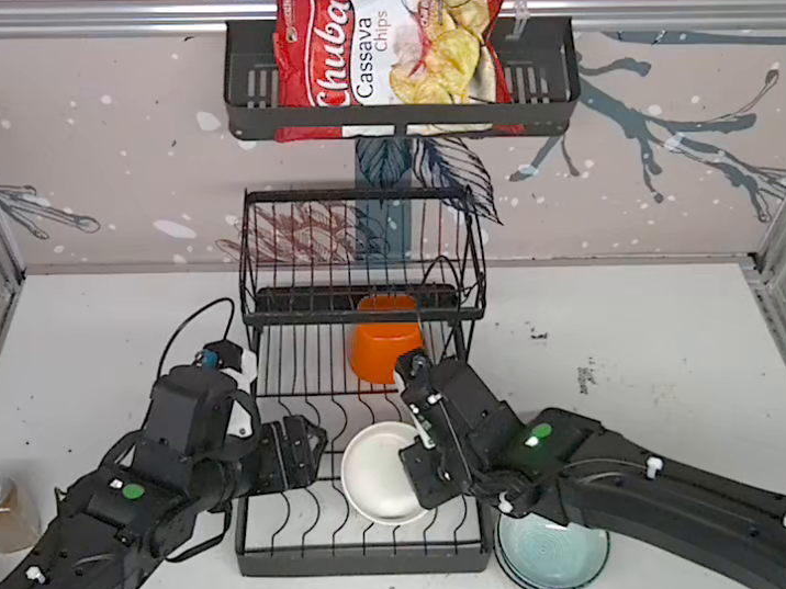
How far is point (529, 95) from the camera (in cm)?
94.7
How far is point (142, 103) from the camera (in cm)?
107.0
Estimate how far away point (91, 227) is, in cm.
122.1
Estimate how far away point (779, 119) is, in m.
1.08
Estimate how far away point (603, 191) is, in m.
1.20
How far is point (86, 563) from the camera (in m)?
0.53
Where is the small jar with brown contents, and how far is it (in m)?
(3, 512), 0.878 m
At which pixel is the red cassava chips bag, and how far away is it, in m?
(357, 58), 0.885 m
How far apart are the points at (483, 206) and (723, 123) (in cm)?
34.5
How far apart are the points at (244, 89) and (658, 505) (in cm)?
67.1
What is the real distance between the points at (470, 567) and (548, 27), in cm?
63.1
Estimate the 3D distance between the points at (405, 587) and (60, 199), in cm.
74.5
